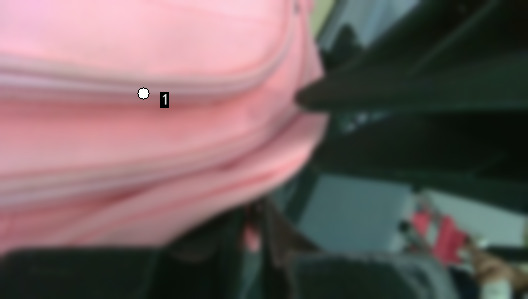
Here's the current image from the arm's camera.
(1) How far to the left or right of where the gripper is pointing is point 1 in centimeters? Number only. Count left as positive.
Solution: 3.8
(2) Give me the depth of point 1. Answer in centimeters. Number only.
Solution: 9.8
